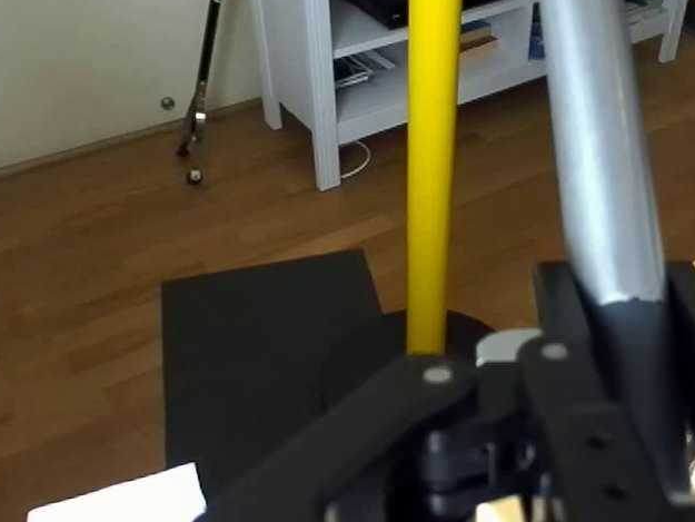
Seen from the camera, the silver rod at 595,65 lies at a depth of 0.15 metres.
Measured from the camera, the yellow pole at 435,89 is 0.99 metres away.
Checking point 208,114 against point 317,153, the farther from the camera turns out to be point 208,114.
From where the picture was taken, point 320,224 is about 1.80 metres away.
